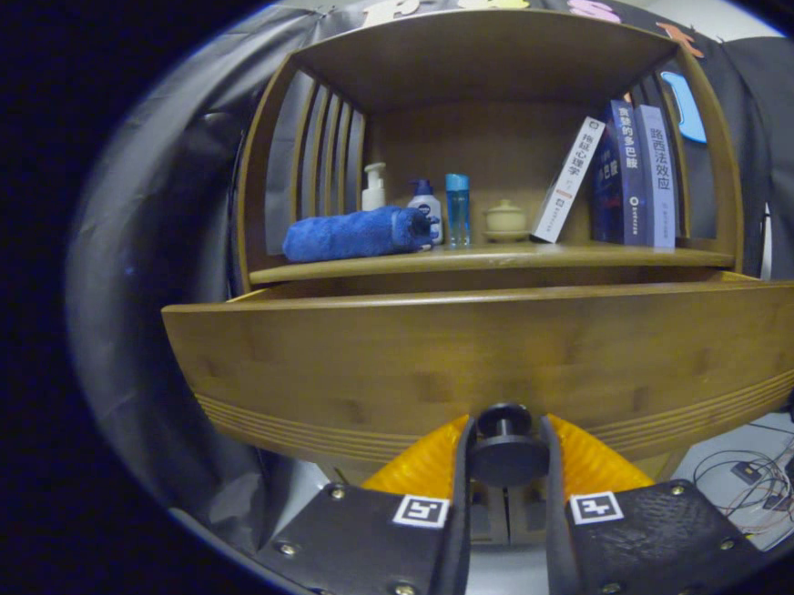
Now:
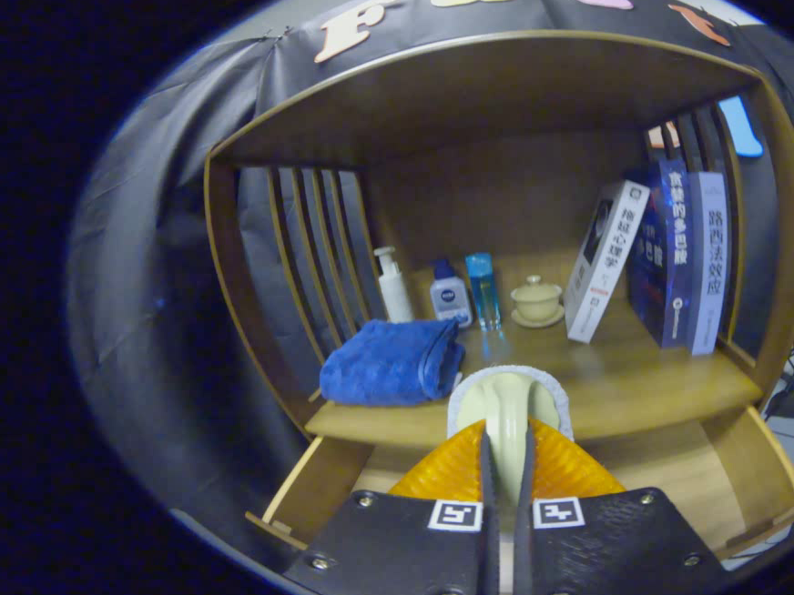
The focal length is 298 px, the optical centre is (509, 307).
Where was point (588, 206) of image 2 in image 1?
[557, 158]
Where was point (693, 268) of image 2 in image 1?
[643, 171]
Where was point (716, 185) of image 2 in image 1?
[654, 114]
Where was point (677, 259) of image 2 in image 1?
[629, 164]
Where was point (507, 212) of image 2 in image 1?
[486, 156]
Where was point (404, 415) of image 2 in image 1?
[365, 260]
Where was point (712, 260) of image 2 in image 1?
[658, 162]
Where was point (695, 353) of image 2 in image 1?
[657, 245]
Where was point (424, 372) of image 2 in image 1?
[397, 218]
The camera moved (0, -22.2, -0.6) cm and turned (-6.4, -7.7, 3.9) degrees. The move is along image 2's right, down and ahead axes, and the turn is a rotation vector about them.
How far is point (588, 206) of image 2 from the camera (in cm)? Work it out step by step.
Same point in image 1: (557, 158)
Lens distortion: too large to triangulate
Estimated depth ≈ 50.4 cm
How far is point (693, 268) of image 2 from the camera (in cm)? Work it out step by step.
Same point in image 1: (643, 171)
Lens distortion: too large to triangulate
Estimated depth ≈ 30.8 cm
